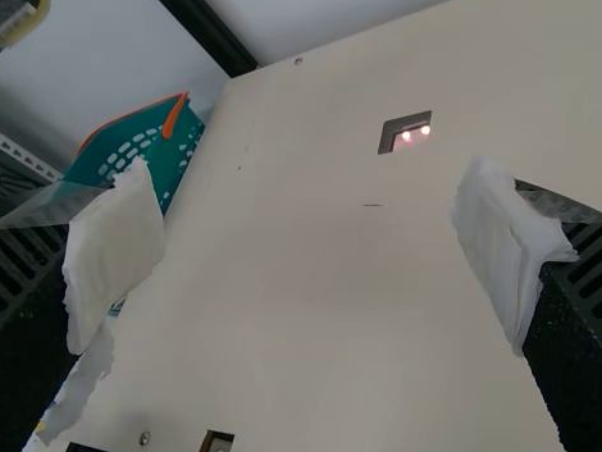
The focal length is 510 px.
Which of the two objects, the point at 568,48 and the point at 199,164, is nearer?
the point at 568,48

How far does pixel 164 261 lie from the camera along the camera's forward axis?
2.332 feet

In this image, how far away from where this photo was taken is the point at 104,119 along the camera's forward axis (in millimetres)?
1205

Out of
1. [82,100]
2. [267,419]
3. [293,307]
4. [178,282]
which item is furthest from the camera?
[82,100]

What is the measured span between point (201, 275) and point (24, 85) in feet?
2.708

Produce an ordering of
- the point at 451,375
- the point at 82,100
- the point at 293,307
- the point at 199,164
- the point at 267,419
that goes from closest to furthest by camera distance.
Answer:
the point at 451,375, the point at 267,419, the point at 293,307, the point at 199,164, the point at 82,100

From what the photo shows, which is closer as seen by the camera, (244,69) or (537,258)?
(537,258)

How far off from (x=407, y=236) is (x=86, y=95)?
0.922 metres

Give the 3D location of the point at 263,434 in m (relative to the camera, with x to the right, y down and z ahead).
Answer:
(-0.034, 0.190, 0.473)

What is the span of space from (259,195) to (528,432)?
1.393ft

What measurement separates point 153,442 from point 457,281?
36.2 cm

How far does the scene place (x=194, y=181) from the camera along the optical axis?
778 millimetres

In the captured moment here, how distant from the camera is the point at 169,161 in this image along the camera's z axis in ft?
2.630

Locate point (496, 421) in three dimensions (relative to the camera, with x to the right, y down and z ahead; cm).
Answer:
(14.1, 14.1, 36.0)

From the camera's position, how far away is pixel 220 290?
0.612 metres

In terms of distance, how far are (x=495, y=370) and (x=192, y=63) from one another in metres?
0.787

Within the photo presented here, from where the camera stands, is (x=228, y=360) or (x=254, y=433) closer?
(x=254, y=433)

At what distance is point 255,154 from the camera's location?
0.716m

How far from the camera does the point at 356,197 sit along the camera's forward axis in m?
0.555

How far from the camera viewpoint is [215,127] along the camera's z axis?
82.7cm

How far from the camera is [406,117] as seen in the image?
57.3cm

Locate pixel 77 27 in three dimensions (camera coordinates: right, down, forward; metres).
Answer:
(-0.420, -0.373, 0.950)

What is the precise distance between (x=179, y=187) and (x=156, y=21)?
1.043ft
